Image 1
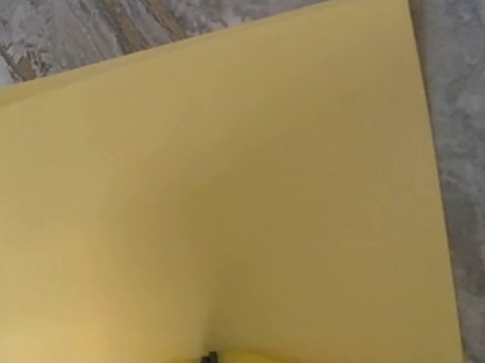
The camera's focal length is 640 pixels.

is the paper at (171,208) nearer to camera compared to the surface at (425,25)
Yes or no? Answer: No.
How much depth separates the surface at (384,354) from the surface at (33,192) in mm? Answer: Relative to the surface at (384,354), the surface at (33,192) is further back by 26 mm.
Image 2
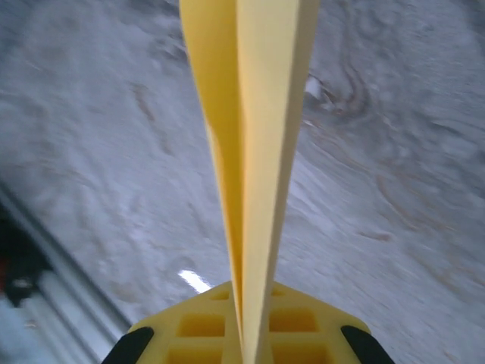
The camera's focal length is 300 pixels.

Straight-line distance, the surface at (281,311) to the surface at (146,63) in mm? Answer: The real-world distance between the surface at (281,311) and the surface at (146,63) is approximately 384 mm.
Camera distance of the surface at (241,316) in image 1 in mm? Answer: Measured from the camera, the surface at (241,316) in image 1 is 90 mm away.
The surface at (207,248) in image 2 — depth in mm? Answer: The distance between the lens and the surface at (207,248) in image 2 is 289 mm.
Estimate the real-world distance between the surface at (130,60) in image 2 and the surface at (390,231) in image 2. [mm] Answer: In the real scene, the surface at (130,60) in image 2 and the surface at (390,231) in image 2 are separated by 369 mm, point to point.
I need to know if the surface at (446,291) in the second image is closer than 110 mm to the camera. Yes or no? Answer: No.
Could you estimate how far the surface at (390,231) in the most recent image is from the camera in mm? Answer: The surface at (390,231) in the most recent image sits 232 mm from the camera.
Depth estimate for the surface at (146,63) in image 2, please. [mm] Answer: The z-distance from the camera to the surface at (146,63) in image 2 is 379 mm.
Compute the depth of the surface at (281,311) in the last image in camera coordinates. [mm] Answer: The camera sees the surface at (281,311) in the last image at a depth of 71 mm.
